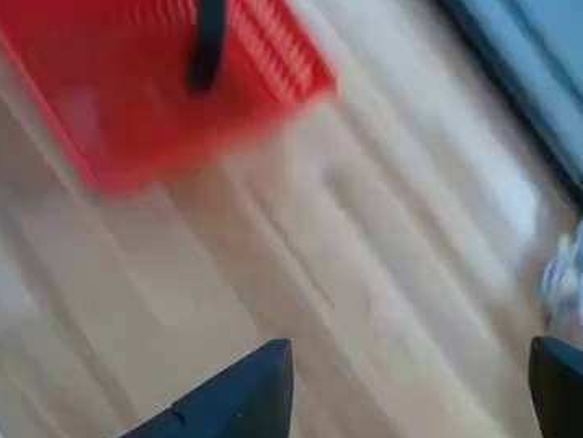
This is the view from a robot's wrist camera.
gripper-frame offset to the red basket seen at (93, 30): 173 millimeters left, then 77 millimeters up, then 239 millimeters forward
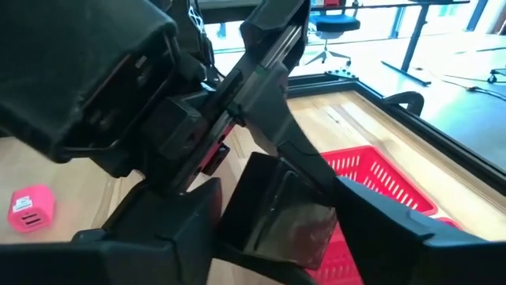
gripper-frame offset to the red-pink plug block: 266 millimeters left, then 120 millimeters down, then 141 millimeters forward
